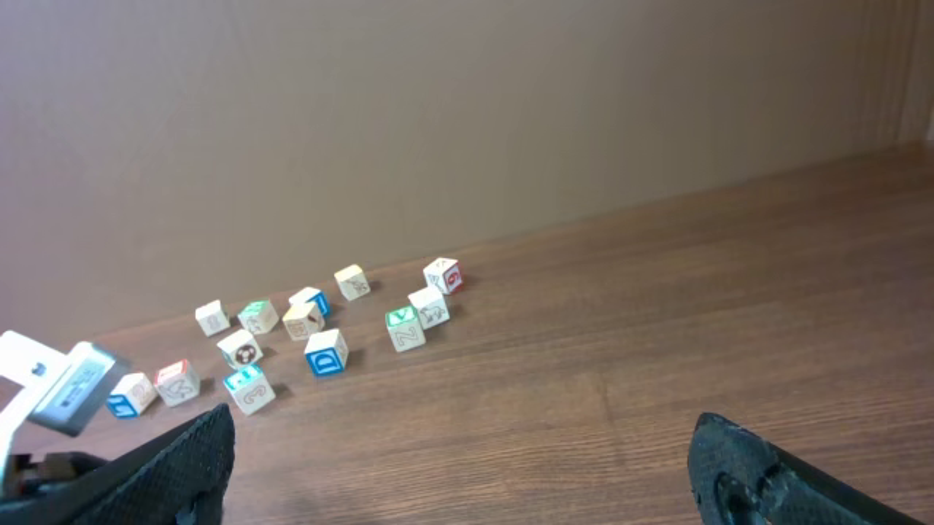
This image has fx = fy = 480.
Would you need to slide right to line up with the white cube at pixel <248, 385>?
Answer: no
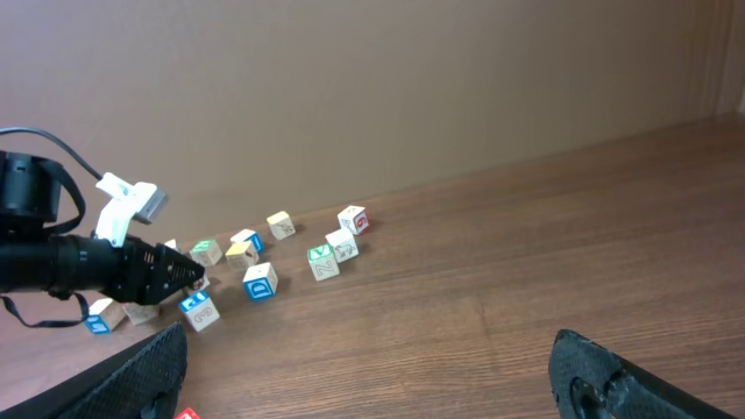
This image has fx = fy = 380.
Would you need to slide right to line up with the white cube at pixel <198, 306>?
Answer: no
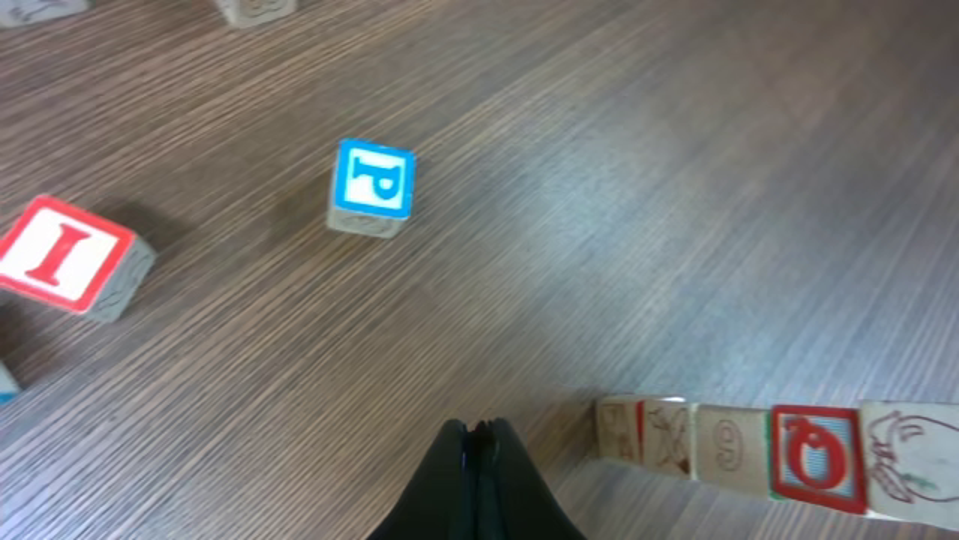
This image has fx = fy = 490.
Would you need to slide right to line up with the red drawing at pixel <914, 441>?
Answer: yes
